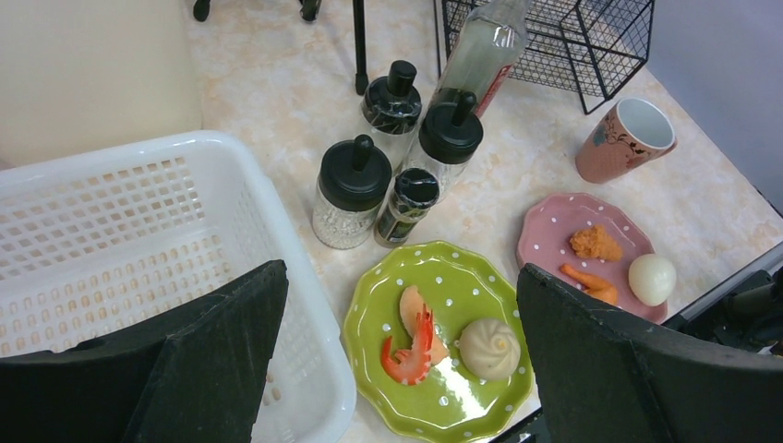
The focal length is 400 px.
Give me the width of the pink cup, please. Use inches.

Around 3.0 inches across.

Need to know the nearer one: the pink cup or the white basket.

The nearer one is the white basket.

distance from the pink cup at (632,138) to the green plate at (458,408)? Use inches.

Roughly 14.3 inches.

